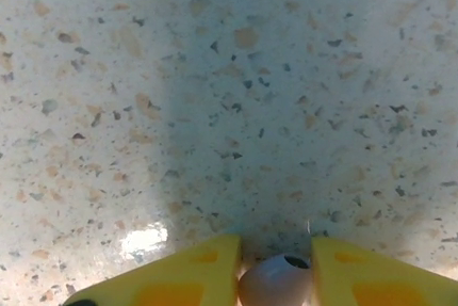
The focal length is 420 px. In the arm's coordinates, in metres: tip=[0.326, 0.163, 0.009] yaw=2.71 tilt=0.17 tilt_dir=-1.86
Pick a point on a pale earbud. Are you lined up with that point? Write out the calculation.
Pale earbud: pixel (271, 298)
Spot straight below the gripper: (276, 256)
Gap right in the picture: about 0.000 m
Gap up in the picture: about -0.001 m
Picture right, in the arm's axes = (cos(yaw), sin(yaw)) = (cos(2.71), sin(2.71)) = (-0.908, 0.418)
Picture up, in the arm's axes = (-sin(yaw), cos(yaw)) = (-0.418, -0.908)
Move = gap right * picture right + gap up * picture up = 0.000 * (-0.908, 0.418) + (-0.001) * (-0.418, -0.908) = (0.000, 0.001) m
New position = tip + move = (0.326, 0.163) + (0.000, 0.001) = (0.326, 0.164) m
Length of the move = sqrt(0.000^2 + 0.001^2) = 0.001 m
Lined up (within 0.02 m)? 0.001 < 0.02, so yes
